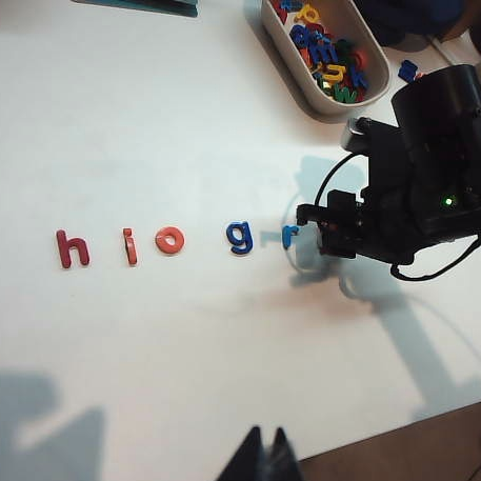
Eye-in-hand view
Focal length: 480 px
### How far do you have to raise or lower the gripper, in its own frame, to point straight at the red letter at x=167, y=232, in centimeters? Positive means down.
11.3

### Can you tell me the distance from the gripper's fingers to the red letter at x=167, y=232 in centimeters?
36.5

